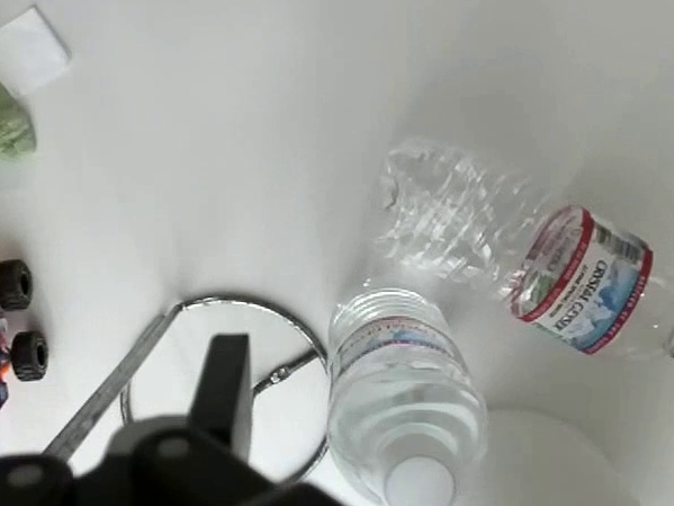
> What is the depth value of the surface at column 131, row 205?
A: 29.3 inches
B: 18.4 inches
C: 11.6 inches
B
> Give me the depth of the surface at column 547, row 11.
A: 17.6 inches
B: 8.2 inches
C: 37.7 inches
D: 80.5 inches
A
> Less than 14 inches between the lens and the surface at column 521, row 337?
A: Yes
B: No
B
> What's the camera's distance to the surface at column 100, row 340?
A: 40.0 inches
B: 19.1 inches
B
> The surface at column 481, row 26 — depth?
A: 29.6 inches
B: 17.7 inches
B
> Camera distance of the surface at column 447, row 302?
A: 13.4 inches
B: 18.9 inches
B
